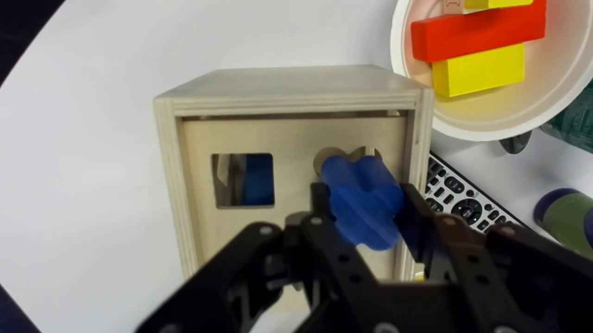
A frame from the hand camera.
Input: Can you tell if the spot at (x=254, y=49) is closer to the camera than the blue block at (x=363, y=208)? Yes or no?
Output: no
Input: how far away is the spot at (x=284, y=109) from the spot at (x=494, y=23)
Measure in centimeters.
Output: 18.8
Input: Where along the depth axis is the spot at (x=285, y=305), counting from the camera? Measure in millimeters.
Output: 225
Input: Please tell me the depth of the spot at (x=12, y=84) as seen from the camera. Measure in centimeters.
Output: 30.1
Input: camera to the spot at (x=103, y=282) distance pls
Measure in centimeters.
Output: 38.0
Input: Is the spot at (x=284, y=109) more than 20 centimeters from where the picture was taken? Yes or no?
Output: no
